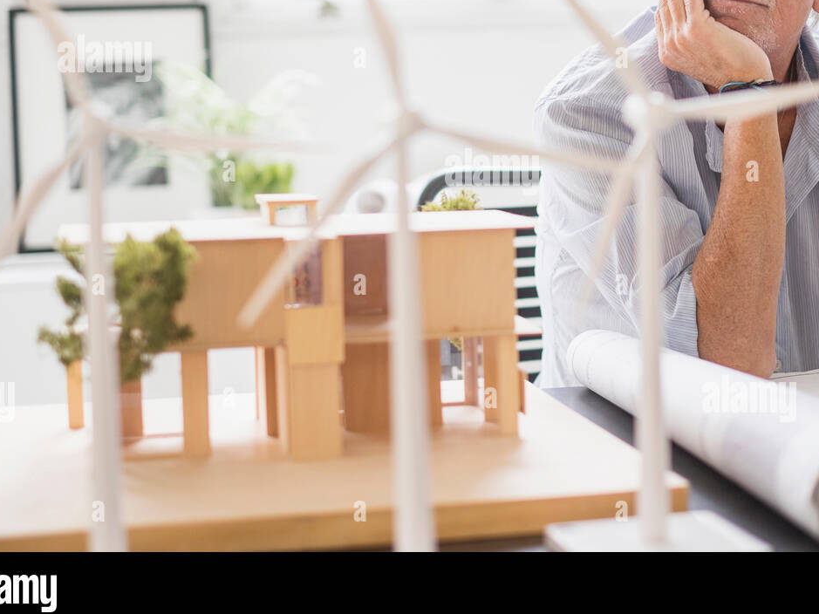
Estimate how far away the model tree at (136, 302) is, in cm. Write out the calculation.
Edges: (37, 332), (192, 332)
True size ≈ 10.1 cm
Size in pixels = 192 − 37 = 155 px
Focal length ≈ 1050 px
Depth = focal length × true size ÷ size in pixels = 1050 × 10.1 ÷ 155 = 68.4 cm
